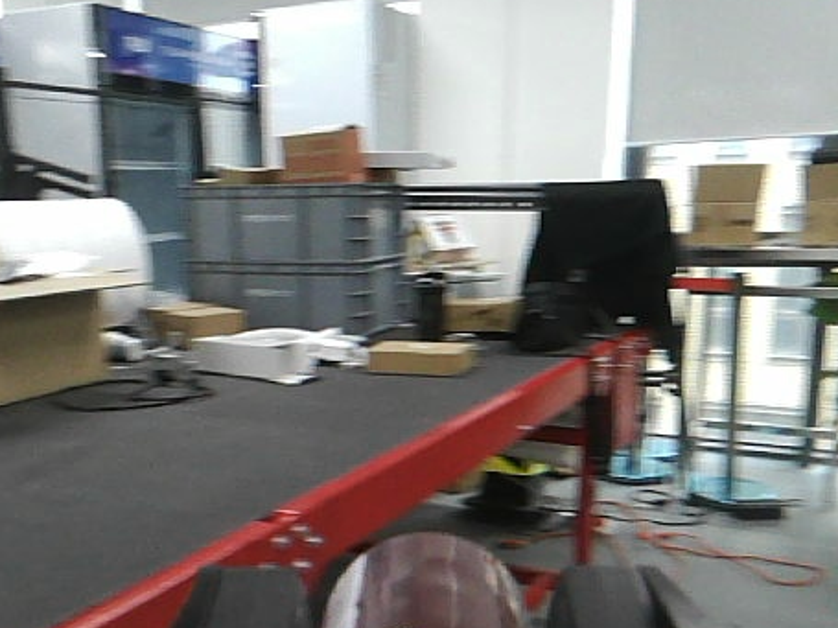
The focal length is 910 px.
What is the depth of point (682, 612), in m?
0.104
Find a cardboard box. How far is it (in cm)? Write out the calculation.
Position in the image: (393, 358)
Endpoints: (371, 358), (474, 358)
Size in pixels = 474 - 371 = 103 px
Real size ≈ 21.8 cm
Depth = focal length × real size / size in pixels = 910 × 21.8 / 103 = 192.6 cm
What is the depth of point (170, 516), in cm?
113.2
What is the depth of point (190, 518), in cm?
112.3
